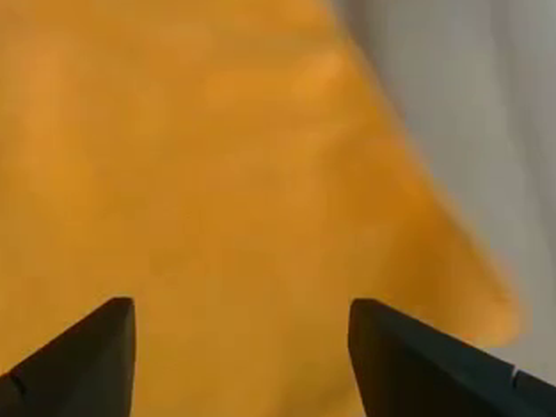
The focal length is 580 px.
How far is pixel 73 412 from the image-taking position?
63mm

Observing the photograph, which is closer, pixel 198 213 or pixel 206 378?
pixel 206 378

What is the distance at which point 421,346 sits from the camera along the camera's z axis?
88 millimetres

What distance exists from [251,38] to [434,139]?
8.2cm

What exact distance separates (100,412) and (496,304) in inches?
6.33

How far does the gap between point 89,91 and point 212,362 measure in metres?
0.108

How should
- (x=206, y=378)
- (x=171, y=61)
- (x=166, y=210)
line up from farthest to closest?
(x=171, y=61) → (x=166, y=210) → (x=206, y=378)

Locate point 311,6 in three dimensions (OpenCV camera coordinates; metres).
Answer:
(0.013, -0.085, 0.248)

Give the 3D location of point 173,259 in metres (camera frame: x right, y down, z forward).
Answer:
(-0.035, 0.017, 0.186)

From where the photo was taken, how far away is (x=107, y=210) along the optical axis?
0.619 ft

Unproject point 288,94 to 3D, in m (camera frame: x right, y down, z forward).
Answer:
(0.003, -0.043, 0.225)

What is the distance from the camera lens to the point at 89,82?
209 mm

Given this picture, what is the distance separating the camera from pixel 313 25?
0.243m

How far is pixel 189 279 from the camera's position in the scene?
184 millimetres

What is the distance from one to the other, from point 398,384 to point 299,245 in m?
0.108

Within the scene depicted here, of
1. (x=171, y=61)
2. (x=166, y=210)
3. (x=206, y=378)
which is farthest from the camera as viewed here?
(x=171, y=61)

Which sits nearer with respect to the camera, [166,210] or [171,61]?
[166,210]

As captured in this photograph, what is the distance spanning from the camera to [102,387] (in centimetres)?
7.4

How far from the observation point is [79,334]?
0.082 meters

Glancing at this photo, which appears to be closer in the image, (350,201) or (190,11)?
(350,201)

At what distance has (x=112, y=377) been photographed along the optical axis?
7.9cm

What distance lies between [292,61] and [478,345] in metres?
0.124

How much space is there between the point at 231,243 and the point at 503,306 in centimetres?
9.4
